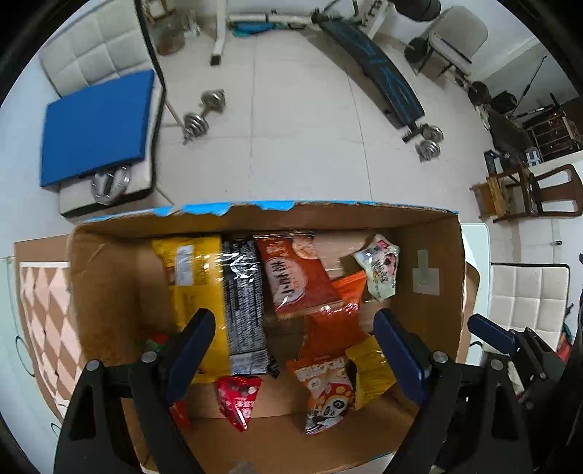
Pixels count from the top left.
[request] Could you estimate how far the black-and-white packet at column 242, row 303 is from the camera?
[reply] 202 millimeters
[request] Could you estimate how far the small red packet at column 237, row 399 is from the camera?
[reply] 190 millimeters
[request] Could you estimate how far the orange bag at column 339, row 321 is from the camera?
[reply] 209 millimeters
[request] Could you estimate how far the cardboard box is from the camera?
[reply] 153 millimeters
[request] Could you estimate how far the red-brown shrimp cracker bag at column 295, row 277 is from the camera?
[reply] 201 millimeters
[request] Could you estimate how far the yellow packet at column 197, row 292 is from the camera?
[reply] 187 millimeters
